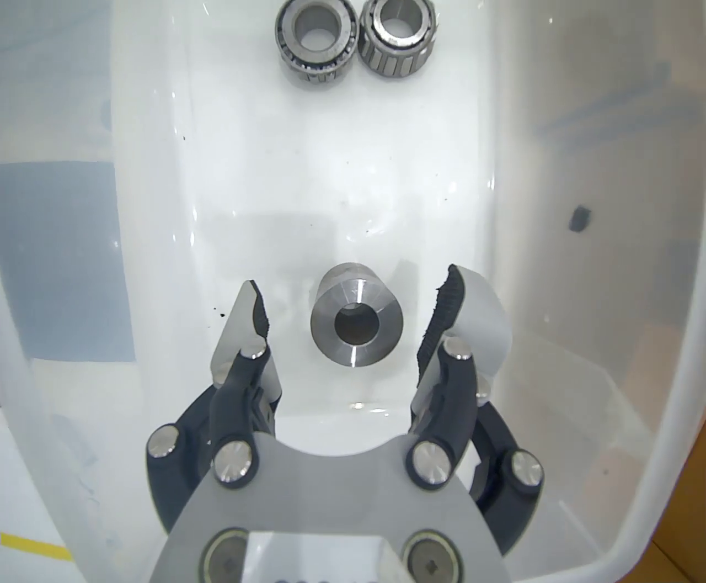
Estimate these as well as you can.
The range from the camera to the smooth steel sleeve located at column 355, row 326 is 10.8 centimeters.
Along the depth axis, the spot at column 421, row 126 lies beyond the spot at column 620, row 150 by 5.8 centimeters.
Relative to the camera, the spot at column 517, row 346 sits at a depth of 13.8 centimeters.
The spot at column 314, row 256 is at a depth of 15.0 centimeters.
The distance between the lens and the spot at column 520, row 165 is 12.4 centimeters.
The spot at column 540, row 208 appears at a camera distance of 11.6 centimeters.
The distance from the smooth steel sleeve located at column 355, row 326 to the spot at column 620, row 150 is 11.0 centimeters.
